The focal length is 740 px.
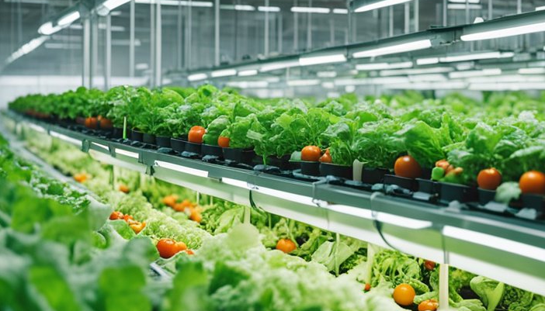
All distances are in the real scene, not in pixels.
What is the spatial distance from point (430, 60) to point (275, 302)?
1104 centimetres

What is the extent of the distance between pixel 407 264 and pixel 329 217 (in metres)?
1.17

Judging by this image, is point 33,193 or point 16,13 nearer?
point 33,193

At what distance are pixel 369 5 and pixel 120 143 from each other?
267 cm

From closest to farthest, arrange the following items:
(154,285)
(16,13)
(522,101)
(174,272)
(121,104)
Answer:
(154,285)
(174,272)
(121,104)
(522,101)
(16,13)

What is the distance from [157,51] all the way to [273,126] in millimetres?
7315

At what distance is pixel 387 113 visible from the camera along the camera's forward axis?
4.74 m

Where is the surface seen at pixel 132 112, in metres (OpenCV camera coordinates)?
(-1.22, -0.37, 6.59)

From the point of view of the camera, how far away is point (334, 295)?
2716mm

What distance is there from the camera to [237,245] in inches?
129

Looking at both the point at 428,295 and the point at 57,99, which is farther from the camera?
the point at 57,99

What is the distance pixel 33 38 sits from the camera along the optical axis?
14.5 m

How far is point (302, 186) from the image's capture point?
362 cm

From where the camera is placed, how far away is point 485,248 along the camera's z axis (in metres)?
2.45

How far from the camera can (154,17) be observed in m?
12.4

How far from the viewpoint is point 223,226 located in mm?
5659

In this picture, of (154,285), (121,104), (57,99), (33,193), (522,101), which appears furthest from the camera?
(522,101)

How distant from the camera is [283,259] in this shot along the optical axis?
3253mm

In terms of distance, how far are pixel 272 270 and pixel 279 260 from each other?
243 millimetres

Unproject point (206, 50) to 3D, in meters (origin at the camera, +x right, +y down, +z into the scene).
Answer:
(-2.17, -3.50, 25.09)

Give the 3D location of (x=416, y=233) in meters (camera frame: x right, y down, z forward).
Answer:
(0.56, 0.30, 2.81)

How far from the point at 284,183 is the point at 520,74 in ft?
48.3

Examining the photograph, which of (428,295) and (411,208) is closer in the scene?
(411,208)
